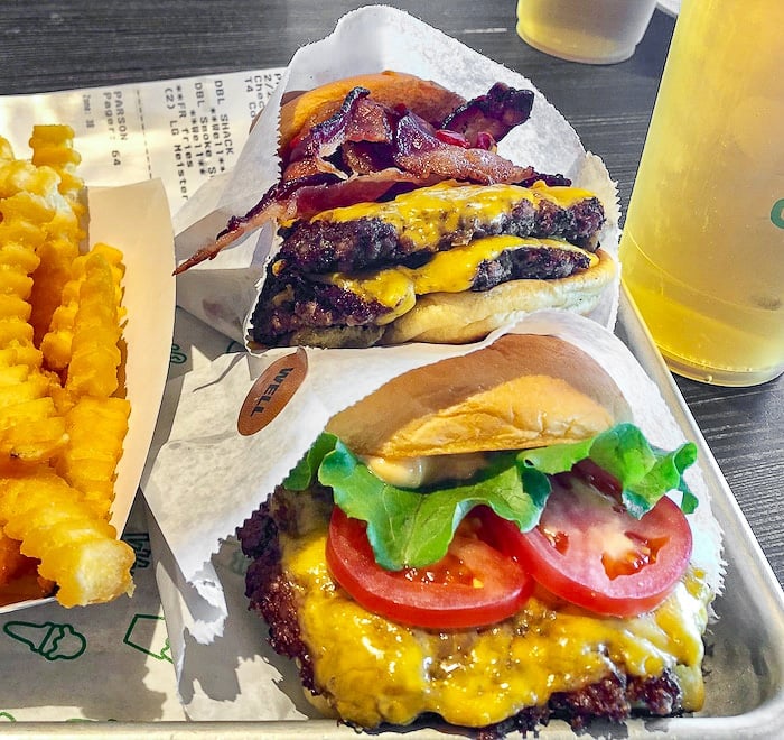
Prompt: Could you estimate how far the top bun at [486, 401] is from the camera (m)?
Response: Looks like 0.348 m.

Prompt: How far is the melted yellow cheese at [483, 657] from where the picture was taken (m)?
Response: It's about 0.321 m away.

